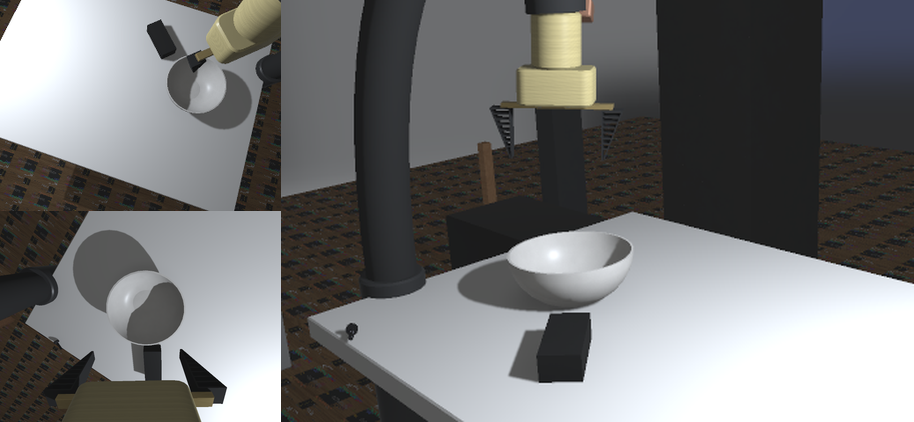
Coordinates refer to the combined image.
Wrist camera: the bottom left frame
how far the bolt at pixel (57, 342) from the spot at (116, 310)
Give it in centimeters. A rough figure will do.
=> 21 cm
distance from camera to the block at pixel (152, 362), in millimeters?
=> 383 mm
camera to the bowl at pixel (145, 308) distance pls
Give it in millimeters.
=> 356 mm
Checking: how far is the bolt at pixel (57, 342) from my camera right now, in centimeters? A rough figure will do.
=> 40 cm
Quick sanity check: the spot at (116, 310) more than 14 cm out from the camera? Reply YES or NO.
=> YES
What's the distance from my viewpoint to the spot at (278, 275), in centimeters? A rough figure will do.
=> 31 cm
